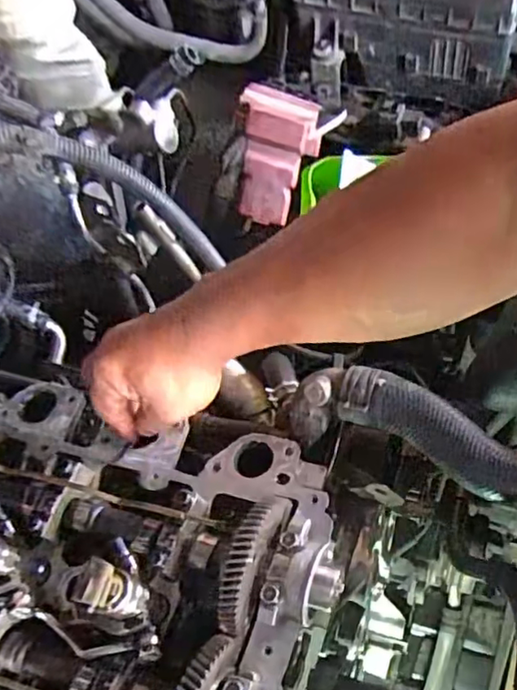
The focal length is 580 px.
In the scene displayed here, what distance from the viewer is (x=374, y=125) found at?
697 millimetres

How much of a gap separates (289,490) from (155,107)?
1.304 feet

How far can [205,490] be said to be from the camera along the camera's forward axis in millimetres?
457

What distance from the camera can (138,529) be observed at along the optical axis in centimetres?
45.1

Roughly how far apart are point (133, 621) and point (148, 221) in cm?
32.6

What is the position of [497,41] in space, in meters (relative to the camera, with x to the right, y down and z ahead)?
(0.244, -0.292, 0.622)

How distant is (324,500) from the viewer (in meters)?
0.426

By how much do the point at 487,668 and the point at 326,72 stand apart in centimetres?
93.3

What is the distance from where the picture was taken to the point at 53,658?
1.337ft

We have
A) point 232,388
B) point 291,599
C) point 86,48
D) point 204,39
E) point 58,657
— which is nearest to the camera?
point 291,599

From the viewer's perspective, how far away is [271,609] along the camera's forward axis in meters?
0.369

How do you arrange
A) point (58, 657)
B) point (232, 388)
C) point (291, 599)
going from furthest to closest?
point (232, 388) → point (58, 657) → point (291, 599)

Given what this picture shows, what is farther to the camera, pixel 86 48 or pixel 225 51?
pixel 225 51

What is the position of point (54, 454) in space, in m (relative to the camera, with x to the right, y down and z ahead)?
(-0.165, 0.099, 0.515)

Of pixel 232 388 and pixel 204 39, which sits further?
pixel 204 39

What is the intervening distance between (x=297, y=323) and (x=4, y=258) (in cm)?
35.3

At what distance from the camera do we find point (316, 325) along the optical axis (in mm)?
383

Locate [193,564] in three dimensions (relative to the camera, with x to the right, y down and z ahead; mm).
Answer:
(-46, 162, 410)

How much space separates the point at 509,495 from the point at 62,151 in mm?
417

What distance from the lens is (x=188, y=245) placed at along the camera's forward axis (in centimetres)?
58.0

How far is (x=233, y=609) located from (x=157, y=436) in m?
0.163

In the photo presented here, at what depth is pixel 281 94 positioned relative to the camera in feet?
2.165

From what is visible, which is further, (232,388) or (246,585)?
(232,388)
